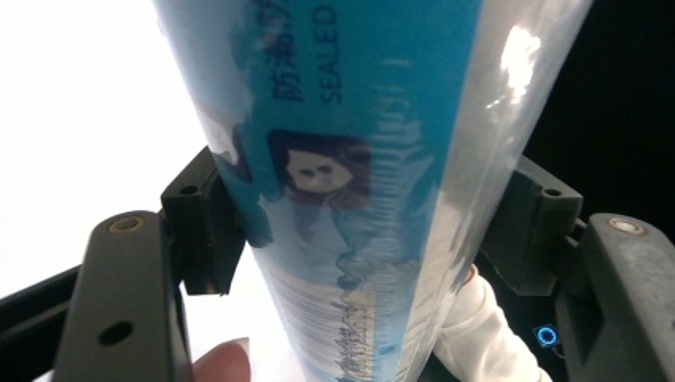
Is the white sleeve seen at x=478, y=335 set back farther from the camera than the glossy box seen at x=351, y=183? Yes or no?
Yes
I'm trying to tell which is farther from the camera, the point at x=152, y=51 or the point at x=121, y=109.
The point at x=152, y=51
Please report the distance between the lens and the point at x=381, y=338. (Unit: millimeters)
Roughly 97 mm
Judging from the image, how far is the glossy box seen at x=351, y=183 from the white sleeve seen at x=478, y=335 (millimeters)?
Roughly 342 mm
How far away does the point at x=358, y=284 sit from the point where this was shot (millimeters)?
Roughly 81 mm
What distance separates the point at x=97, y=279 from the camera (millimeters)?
Roughly 60 mm
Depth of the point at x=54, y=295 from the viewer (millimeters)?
Roughly 70 mm
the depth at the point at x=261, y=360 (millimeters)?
Roughly 264 mm
